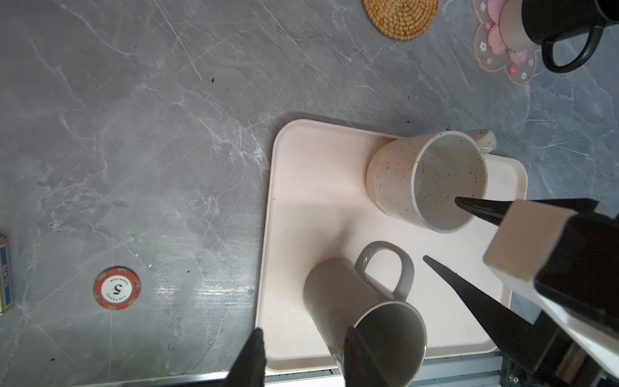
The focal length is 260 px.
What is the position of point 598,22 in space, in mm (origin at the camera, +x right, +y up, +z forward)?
(313, 173, 291)

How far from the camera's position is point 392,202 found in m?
0.272

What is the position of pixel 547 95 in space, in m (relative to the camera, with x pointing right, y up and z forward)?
(0.369, 0.141, 0.414)

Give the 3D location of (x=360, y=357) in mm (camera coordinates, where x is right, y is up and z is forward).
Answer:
(15, -45, 77)

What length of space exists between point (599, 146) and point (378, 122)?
43.0 centimetres

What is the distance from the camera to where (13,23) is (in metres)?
0.220

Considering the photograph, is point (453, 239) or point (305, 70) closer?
point (305, 70)

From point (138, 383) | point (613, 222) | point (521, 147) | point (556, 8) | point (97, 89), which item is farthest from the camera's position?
point (521, 147)

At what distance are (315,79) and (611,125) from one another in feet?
1.775

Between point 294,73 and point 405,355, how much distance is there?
0.288 metres

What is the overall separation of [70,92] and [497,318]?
1.221 ft

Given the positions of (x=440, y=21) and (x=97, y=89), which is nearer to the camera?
(x=97, y=89)

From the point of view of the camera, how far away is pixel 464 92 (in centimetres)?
36.6

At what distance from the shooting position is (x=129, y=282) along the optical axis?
259mm

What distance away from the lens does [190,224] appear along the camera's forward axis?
274mm

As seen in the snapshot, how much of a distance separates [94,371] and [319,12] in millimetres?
424

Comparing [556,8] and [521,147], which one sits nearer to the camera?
[556,8]

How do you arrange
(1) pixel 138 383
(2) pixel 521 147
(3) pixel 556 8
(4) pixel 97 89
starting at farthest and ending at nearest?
(2) pixel 521 147, (3) pixel 556 8, (1) pixel 138 383, (4) pixel 97 89

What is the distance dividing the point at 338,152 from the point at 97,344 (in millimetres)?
312

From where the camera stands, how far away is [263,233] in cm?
29.8

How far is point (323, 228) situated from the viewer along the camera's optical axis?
0.316m

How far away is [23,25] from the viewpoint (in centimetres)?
22.2

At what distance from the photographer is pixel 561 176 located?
1.434 feet
